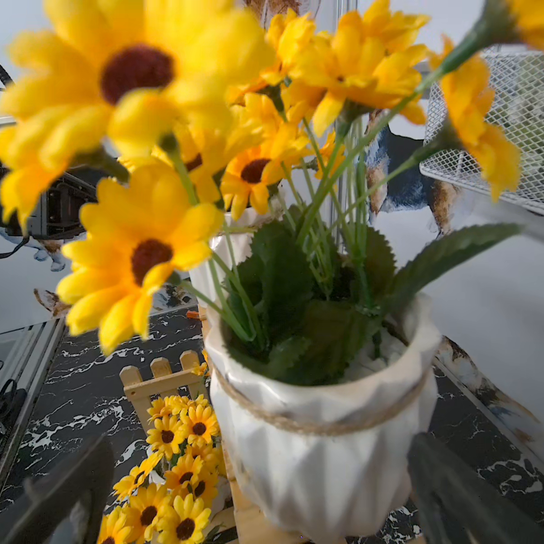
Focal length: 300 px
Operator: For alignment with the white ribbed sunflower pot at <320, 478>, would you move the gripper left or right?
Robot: Right
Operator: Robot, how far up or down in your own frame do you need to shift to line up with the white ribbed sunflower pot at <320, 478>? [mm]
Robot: Down 10 mm
